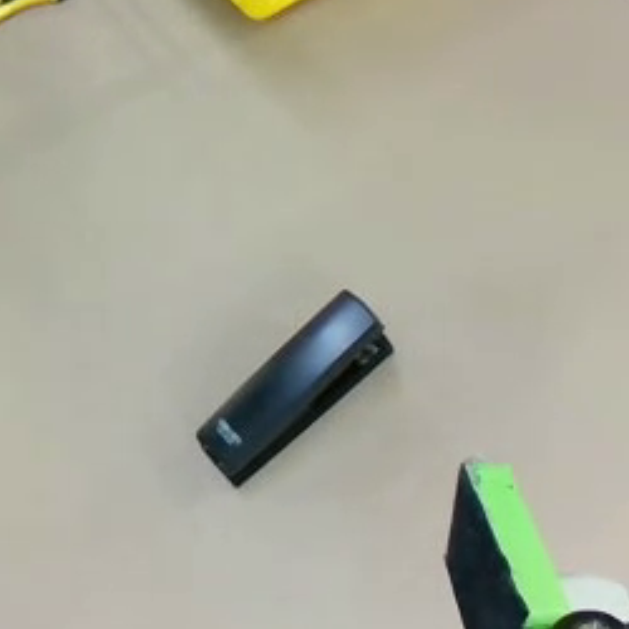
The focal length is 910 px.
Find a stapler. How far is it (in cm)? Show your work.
Position in the image: (293, 383)
Endpoints: (212, 460), (373, 315)
Span in the image = √((373 - 212)² + (460 - 315)²) = 217 px
Actual span ≈ 11.2 cm
Distance = focal length × actual span / span in the image = 910 × 11.2 / 217 = 47.0 cm
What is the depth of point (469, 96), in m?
0.59
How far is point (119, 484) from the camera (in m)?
0.50
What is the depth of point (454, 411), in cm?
48.3
